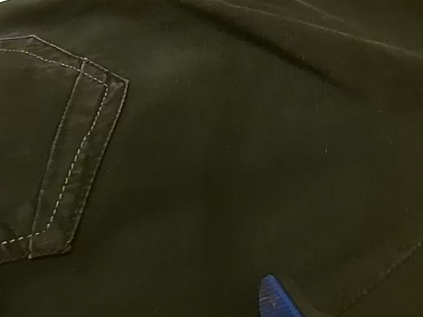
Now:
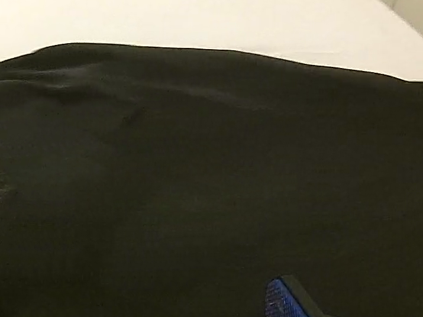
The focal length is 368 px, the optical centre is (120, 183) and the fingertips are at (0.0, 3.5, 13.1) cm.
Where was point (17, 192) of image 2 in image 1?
[129, 88]
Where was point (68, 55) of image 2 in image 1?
out of view
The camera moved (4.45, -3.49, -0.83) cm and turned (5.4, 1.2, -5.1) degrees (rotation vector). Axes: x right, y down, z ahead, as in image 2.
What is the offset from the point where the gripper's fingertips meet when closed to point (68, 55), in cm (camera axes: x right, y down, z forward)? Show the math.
Match in image 1: out of view, so can't triangulate
Estimated depth ≈ 23.2 cm
Right of the camera ≈ -3.4 cm
Down from the camera ≈ -8.5 cm
From the fingertips = (right, down, depth) - fingertips = (-3.4, -8.5, 23.2) - (0.0, 3.5, 13.1) = (-3.4, -12.0, 10.1) cm
Would the fingertips close on that exact spot? no
